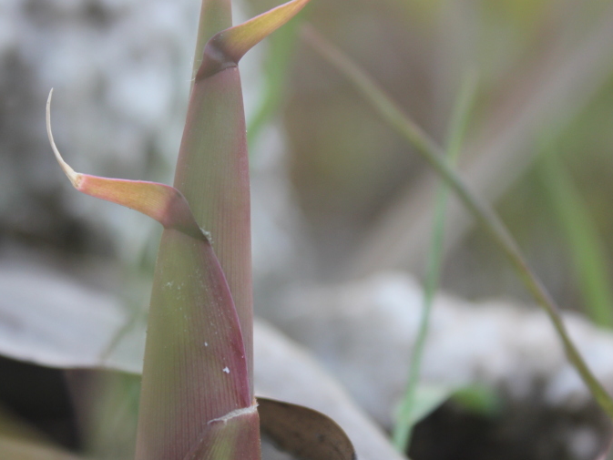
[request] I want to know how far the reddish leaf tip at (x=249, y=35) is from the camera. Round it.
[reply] 15 cm.
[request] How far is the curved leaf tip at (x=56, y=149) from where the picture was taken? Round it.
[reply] 14 cm.
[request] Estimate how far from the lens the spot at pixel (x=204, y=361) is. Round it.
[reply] 15 cm.
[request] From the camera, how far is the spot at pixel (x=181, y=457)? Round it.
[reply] 15 cm.
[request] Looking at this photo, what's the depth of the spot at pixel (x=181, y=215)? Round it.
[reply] 15 cm.
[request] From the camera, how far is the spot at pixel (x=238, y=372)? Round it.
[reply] 15 cm.
